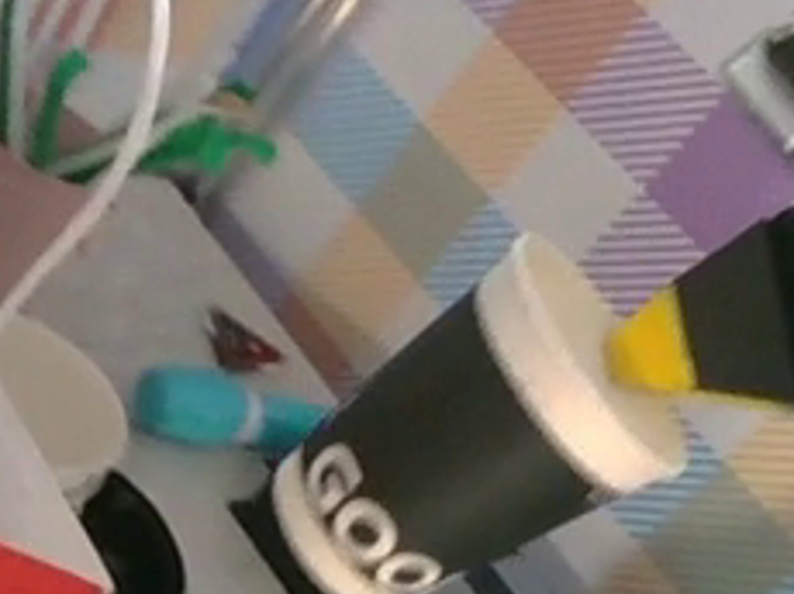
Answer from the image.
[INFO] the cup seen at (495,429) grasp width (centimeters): 6.8
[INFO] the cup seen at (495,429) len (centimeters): 11.6
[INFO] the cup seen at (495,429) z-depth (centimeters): 39.0
